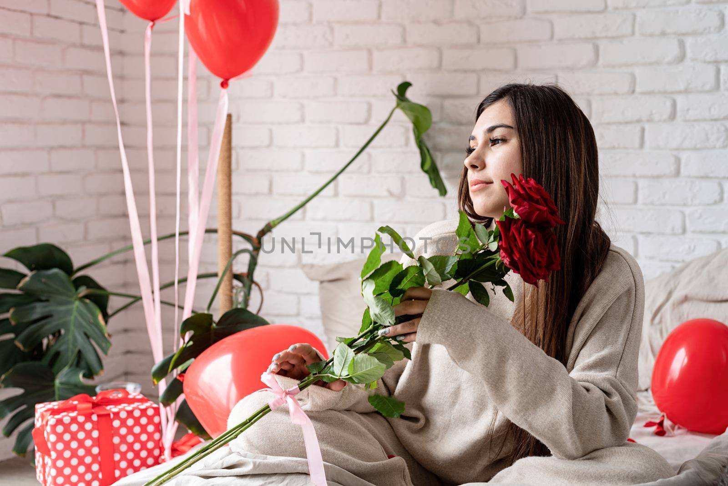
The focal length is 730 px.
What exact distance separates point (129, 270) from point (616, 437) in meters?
2.21

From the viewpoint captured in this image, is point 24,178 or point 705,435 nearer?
point 705,435

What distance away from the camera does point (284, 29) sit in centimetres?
265

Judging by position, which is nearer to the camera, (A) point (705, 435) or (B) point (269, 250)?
(A) point (705, 435)

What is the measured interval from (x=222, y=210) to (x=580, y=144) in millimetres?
1185

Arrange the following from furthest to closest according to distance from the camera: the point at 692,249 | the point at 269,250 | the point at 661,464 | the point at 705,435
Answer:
the point at 269,250
the point at 692,249
the point at 705,435
the point at 661,464

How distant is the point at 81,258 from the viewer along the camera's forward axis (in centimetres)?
275

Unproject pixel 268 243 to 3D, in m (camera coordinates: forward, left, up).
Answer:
(2.75, 0.36, 0.00)

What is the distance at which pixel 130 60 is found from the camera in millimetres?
2879

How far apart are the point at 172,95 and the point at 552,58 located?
4.69ft

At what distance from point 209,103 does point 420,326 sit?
192 cm

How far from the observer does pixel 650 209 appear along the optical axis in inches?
90.5

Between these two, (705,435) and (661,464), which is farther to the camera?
(705,435)

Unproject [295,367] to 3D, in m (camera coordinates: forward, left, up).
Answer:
(1.36, 0.13, -0.23)

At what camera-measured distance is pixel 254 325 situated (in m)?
2.04

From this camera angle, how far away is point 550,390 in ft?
3.77

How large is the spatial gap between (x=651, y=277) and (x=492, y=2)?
102 centimetres

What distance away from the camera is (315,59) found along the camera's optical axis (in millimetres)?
2625

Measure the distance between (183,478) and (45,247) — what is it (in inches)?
49.1

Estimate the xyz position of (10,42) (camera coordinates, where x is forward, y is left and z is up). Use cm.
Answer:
(242, 116, 66)

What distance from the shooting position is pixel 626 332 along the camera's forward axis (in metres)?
1.33

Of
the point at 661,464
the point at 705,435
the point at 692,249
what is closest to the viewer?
the point at 661,464

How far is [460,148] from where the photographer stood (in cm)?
248
